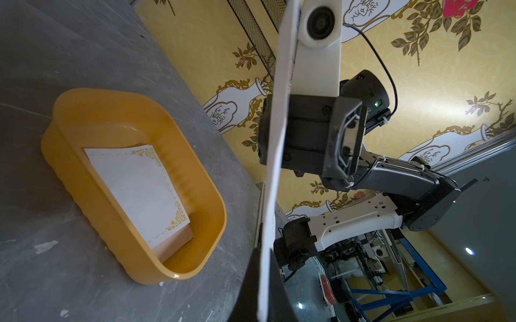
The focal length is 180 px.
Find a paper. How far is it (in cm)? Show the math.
Location: (131, 171)
Endpoints: (117, 148), (175, 232)
Apparent size = √((175 - 117)² + (232 - 148)²) = 102 px
True size ≈ 14.4 cm
Depth = focal length · true size / apparent size = 180 · 14.4 / 102 = 25.4 cm
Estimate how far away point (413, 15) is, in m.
0.534
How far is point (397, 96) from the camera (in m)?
0.608
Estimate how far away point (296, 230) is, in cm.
43.9
